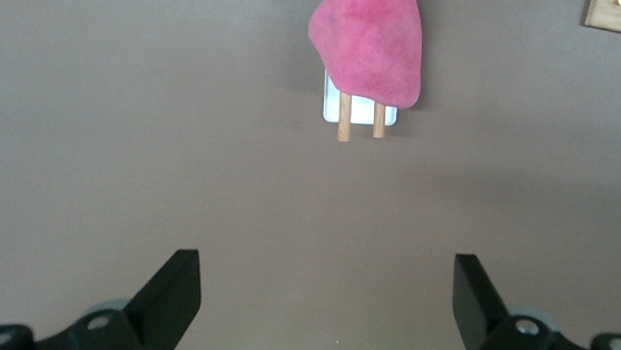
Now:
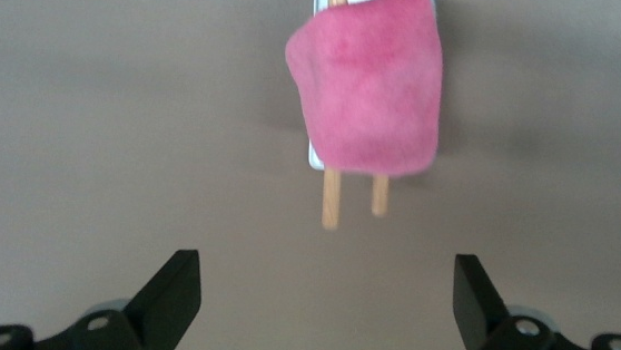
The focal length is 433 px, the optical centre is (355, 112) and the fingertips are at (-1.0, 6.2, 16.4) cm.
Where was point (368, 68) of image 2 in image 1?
[371, 20]
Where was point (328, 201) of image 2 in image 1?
[343, 119]
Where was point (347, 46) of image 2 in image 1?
[356, 5]
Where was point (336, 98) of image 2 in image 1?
[349, 41]
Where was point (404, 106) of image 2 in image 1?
[395, 51]
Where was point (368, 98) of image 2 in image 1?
[371, 41]
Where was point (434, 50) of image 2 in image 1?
[415, 17]
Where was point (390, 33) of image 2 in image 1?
out of view
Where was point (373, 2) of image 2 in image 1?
out of view
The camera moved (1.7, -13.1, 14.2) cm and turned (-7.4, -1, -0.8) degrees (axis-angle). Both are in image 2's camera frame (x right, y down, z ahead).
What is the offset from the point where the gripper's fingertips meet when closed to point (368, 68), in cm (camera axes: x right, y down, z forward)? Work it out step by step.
In image 1: (371, 20)
Lens distortion: small
With the camera's turn undone = (371, 20) rotated by (7.4, 1, 0.8) degrees = (381, -40)
Shift in y = -40 - 68 = -108 px
Pixels from centre = -40 - 112 = -152 px
Depth = (focal length * move down - pixels from centre * move ahead) / shift = (433 * (-13.1) - (-152) * 14.2) / (-108) = (-5672.3 - (-2158.4)) / (-108) = -3513.9 / (-108) = 32.5 cm
Right of the camera = (x - centre x) * depth / focal length = (368 - 355) * 32.5 / 433 = 1.0 cm
Down from the camera = (y - centre y) * depth / focal length = (68 - 112) * 32.5 / 433 = -3.3 cm
Offset = (right, down, depth) - fingertips = (1.0, -3.3, 32.5) - (-1.0, 6.2, 16.4) = (2.0, -9.5, 16.1) cm
Between the fingers? no
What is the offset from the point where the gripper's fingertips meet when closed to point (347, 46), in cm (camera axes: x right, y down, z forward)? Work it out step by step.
In image 1: (356, 5)
Lens distortion: small
With the camera's turn undone = (356, 5) rotated by (7.4, 1, 0.8) degrees = (366, -57)
Shift in y = -57 - 46 = -103 px
Pixels from centre = -57 - 112 = -169 px
Depth = (focal length * move down - pixels from centre * move ahead) / shift = (433 * (-13.1) - (-169) * 14.2) / (-103) = (-5672.3 - (-2399.8)) / (-103) = -3272.5 / (-103) = 31.8 cm
Right of the camera = (x - centre x) * depth / focal length = (347 - 355) * 31.8 / 433 = -0.6 cm
Down from the camera = (y - centre y) * depth / focal length = (46 - 112) * 31.8 / 433 = -4.8 cm
Offset = (right, down, depth) - fingertips = (-0.6, -4.8, 31.8) - (-1.0, 6.2, 16.4) = (0.4, -11.0, 15.4) cm
Between the fingers? no
